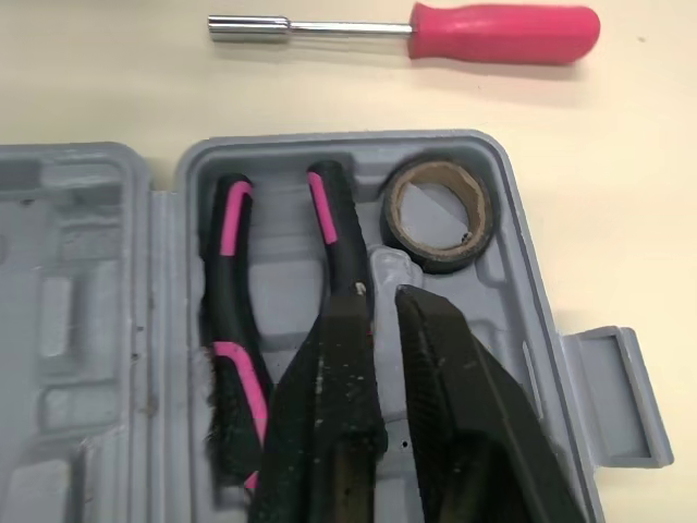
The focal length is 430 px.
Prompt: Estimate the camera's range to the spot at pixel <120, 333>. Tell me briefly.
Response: About 13.2 cm from the camera.

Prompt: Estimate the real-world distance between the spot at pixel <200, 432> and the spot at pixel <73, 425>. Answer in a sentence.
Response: They're about 3.9 cm apart.

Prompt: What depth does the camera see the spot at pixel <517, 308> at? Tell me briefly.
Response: 14.9 cm or so.

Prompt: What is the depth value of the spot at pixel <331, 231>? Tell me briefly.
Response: About 13.6 cm.

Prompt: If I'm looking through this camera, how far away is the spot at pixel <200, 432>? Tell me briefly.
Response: About 12.3 cm from the camera.

